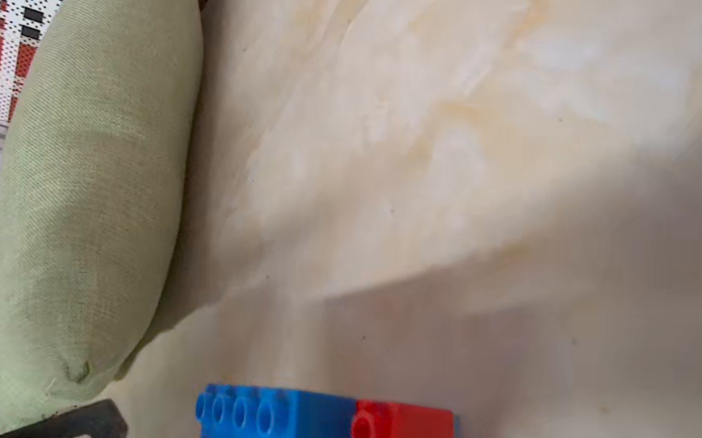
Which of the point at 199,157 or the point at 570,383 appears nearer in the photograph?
the point at 570,383

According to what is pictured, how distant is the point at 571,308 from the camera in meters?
0.157

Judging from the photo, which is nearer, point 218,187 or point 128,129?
point 128,129

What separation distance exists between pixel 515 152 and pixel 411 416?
3.32 inches

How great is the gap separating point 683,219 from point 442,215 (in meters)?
0.073

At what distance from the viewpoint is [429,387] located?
188 millimetres

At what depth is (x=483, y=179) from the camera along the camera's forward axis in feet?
0.627

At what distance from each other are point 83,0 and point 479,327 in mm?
388

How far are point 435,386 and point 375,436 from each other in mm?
49

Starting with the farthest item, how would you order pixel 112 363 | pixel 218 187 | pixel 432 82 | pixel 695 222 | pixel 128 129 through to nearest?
1. pixel 218 187
2. pixel 128 129
3. pixel 112 363
4. pixel 432 82
5. pixel 695 222

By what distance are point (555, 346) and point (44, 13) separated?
63.6 centimetres

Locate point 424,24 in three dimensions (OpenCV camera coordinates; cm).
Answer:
(2.8, -7.6, 23.5)

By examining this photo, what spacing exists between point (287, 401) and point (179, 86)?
0.318m

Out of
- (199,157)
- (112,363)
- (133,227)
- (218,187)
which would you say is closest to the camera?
(112,363)

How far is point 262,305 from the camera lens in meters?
0.294

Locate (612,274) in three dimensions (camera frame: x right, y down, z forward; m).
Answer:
(0.062, 0.013, 0.151)

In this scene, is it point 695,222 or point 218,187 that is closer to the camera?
point 695,222

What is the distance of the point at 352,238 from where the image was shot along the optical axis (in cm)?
24.1

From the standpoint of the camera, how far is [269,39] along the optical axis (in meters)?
0.371

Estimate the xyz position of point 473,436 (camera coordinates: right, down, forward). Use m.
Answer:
(0.034, 0.060, 0.171)

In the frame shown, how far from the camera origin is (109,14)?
0.380 meters

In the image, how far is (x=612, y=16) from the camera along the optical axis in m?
0.168

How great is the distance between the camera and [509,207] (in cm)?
18.0
